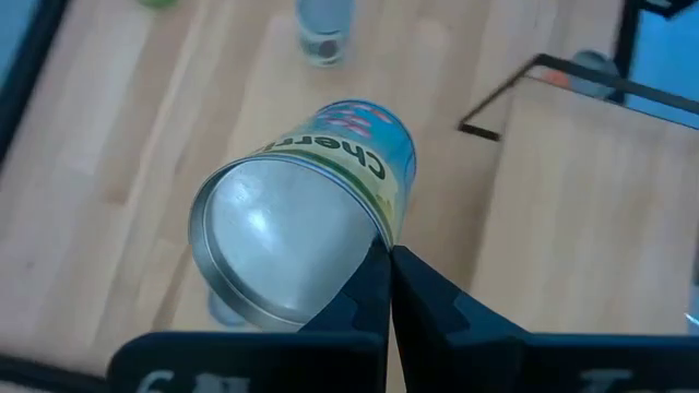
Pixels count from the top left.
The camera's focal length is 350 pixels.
Q1. Q: distance between the can near x=300, y=218 and pixel x=36, y=283?
A) 45.2 cm B) 20.6 cm
A1. A) 45.2 cm

Q2. please estimate depth for the can near x=300, y=218
A) 19.7 cm B) 12.0 cm
A2. B) 12.0 cm

Q3. quick q: pixel x=137, y=369 under 1.9 cm from the cam?
A) Yes B) No
A3. B) No

